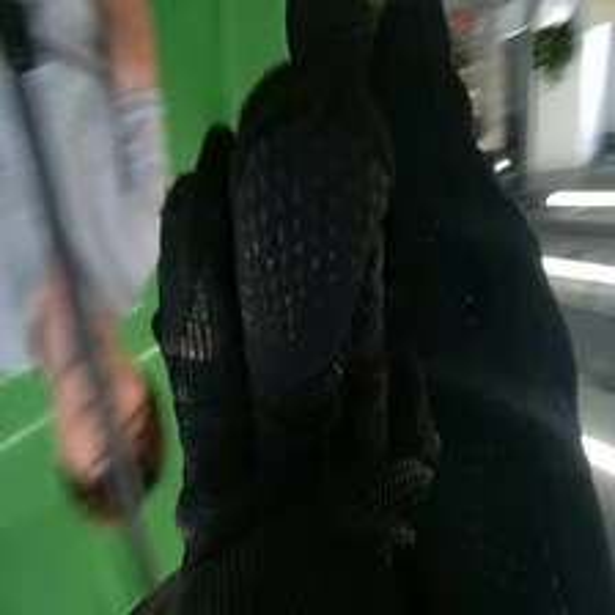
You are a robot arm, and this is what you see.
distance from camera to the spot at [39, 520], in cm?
Looks like 97.6 centimeters.
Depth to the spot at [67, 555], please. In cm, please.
Around 102.0 centimeters.
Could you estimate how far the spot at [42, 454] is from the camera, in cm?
It's about 97.5 centimeters away.
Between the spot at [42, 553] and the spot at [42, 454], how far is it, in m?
They're about 0.178 meters apart.
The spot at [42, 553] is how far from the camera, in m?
I'd say 0.980 meters.
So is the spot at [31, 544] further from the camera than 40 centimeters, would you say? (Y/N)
Y.
